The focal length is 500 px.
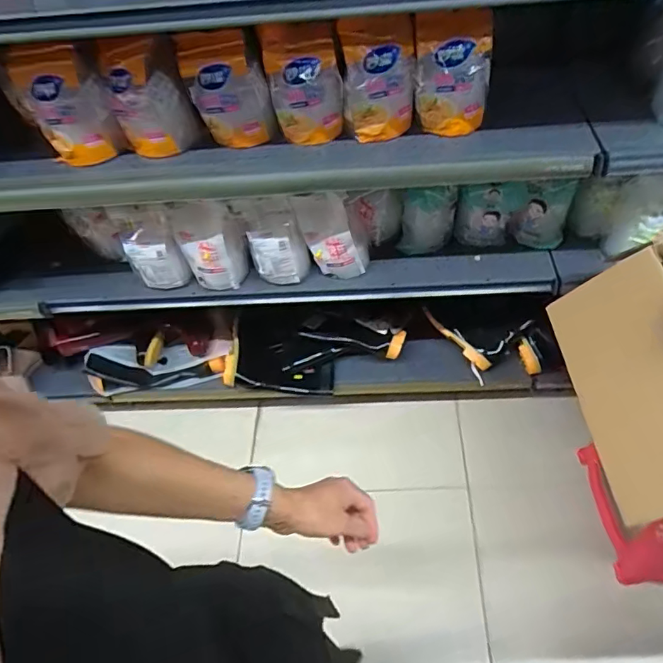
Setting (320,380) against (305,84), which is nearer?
(305,84)

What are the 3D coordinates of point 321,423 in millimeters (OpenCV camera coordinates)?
(-23, 268, 1515)

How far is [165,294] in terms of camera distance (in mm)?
1200

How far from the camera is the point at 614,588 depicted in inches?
44.17

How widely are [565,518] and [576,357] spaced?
59.8 centimetres

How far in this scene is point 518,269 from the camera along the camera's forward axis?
3.547ft

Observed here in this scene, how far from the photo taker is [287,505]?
1.705ft

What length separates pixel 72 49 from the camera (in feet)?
2.884

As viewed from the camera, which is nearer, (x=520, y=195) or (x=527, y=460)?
(x=520, y=195)

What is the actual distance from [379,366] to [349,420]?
0.700ft

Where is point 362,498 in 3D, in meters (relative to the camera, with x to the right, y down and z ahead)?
(0.038, 0.188, 0.588)

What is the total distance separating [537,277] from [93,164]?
93.7 cm

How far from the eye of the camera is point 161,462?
1.470 ft

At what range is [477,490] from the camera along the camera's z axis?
1337 mm

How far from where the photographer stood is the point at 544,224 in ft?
3.430

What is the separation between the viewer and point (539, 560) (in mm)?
1201

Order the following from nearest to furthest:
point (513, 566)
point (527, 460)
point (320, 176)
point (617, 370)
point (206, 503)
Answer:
point (206, 503), point (617, 370), point (320, 176), point (513, 566), point (527, 460)

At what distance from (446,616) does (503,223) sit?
89.3 centimetres

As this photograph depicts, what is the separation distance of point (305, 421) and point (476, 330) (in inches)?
22.75

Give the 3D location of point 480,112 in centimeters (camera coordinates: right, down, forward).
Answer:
(26.7, -39.0, 83.7)

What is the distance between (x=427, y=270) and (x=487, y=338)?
32.3cm

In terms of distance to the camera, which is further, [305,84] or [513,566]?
[513,566]

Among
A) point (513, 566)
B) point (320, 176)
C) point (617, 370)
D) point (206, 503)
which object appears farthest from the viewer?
point (513, 566)
